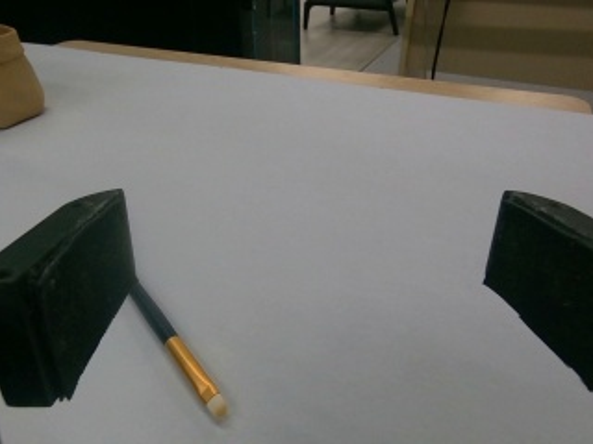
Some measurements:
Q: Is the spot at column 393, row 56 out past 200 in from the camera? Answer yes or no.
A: No
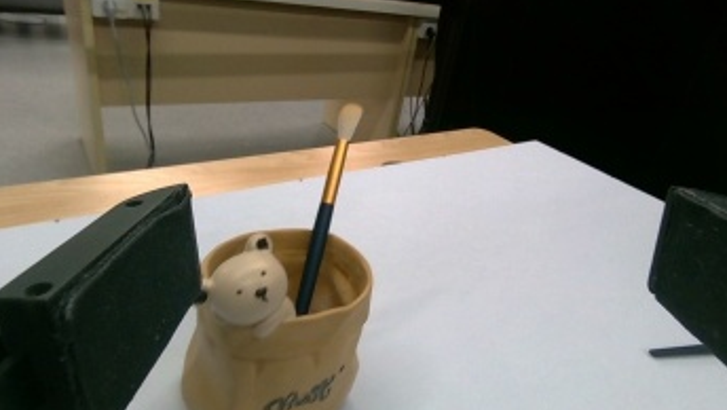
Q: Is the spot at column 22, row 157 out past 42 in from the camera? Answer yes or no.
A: Yes
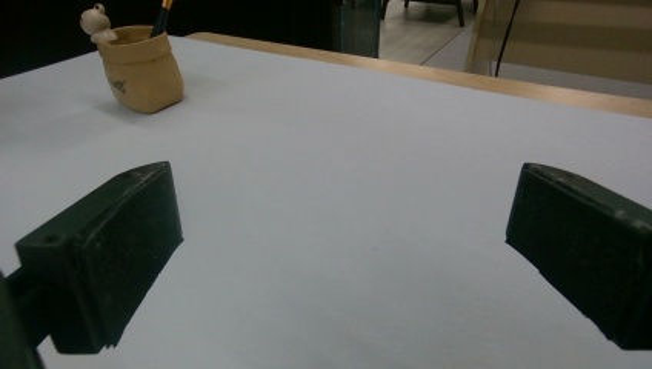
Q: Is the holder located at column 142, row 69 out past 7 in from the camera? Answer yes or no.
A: Yes
